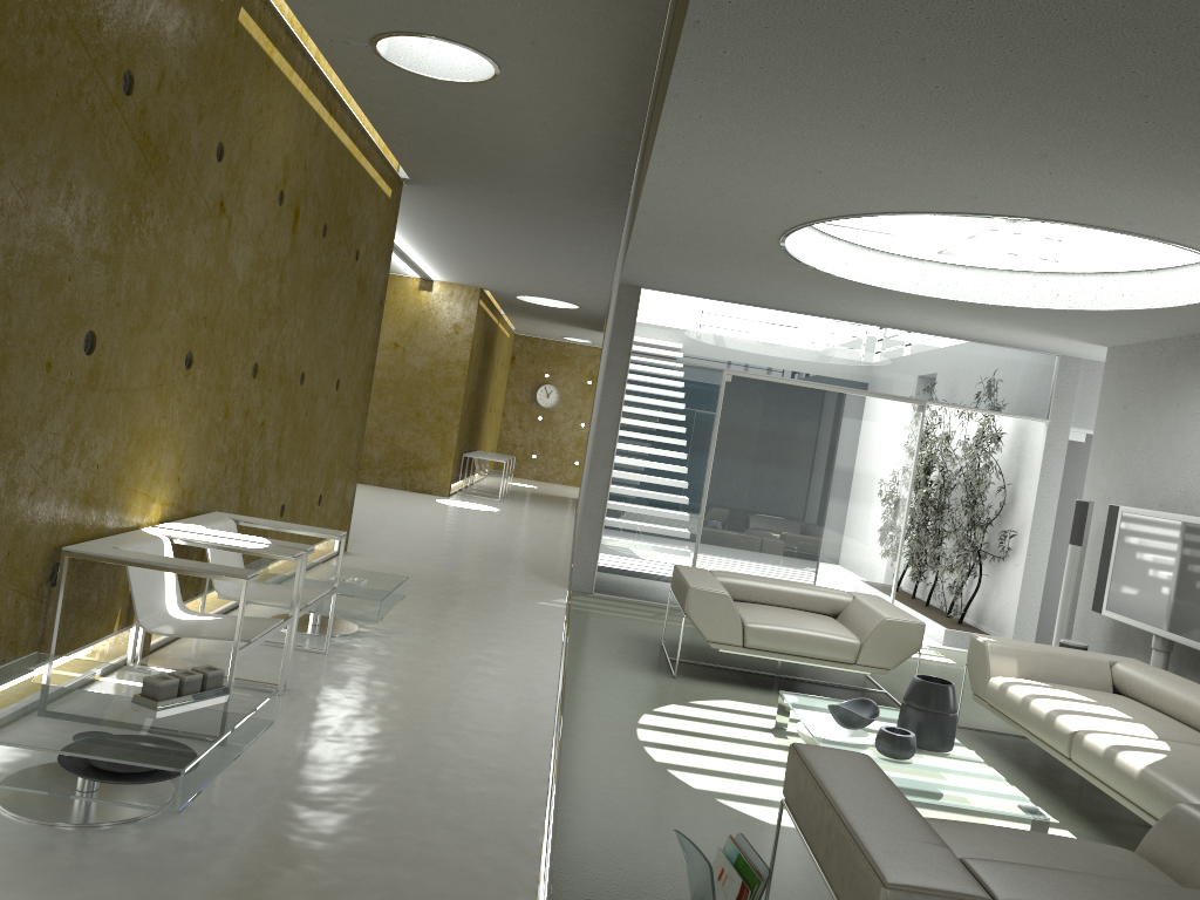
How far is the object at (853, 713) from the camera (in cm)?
499.6
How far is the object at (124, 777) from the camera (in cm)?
319.0
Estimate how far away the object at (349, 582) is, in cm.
608.9
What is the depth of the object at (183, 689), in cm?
354.4
